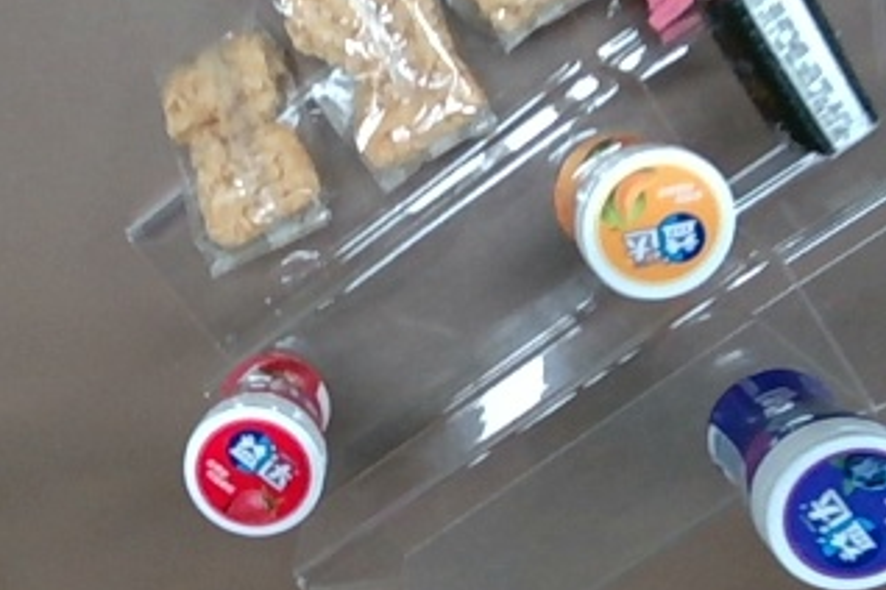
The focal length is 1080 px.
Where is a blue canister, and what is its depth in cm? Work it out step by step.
Location: (845, 499)
Opposite edges: (765, 535), (877, 423)
Size in pixels = √((877 - 765)² + (535 - 423)²) = 158 px
Physical size ≈ 5.0 cm
Depth = focal length · physical size / size in pixels = 1080 · 5.0 / 158 = 34.2 cm
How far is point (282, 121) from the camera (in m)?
0.51
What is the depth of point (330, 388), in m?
0.58
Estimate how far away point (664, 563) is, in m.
0.59
